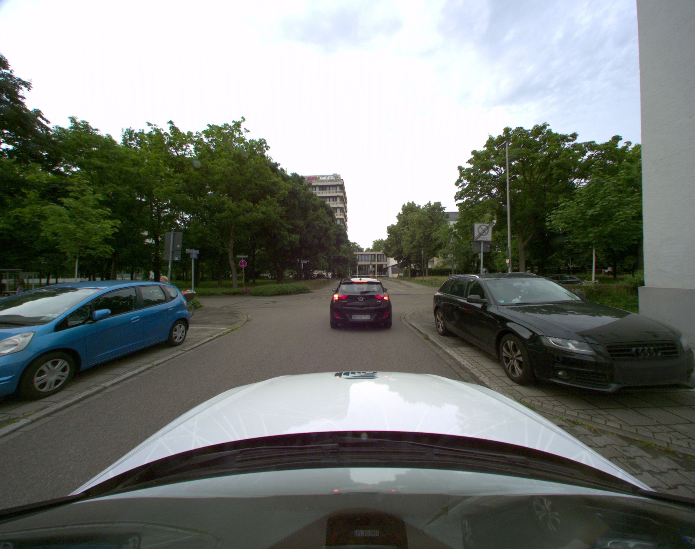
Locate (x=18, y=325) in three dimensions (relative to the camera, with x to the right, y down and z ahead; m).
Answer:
(-4.57, 0.70, 3.56)

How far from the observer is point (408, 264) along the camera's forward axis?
167 ft

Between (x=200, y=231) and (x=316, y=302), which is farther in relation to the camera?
(x=200, y=231)

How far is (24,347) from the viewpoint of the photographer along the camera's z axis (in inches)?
134

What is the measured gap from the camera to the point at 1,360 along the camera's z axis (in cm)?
314

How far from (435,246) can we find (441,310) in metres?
34.2

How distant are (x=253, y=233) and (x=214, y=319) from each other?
21.2 meters

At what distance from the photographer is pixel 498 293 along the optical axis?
612cm

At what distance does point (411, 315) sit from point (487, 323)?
5.81m

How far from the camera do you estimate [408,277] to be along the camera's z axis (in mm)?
47147

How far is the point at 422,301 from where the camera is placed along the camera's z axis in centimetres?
1456

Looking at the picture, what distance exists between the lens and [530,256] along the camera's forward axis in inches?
1090

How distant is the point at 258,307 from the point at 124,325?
8607 mm

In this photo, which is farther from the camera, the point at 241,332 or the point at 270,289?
the point at 270,289

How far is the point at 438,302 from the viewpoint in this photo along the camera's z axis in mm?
6248

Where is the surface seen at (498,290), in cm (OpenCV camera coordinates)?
(347, 40, 616)

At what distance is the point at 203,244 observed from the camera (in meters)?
24.2

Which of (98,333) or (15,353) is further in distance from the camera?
(98,333)

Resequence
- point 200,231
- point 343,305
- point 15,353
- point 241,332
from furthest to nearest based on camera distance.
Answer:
point 200,231 > point 241,332 > point 343,305 > point 15,353

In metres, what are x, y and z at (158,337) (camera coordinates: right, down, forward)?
(-4.07, 1.33, 5.44)

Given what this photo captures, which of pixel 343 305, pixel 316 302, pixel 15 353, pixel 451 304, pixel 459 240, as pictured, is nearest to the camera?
pixel 15 353

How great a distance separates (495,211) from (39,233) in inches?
1836

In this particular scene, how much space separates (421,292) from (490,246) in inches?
887
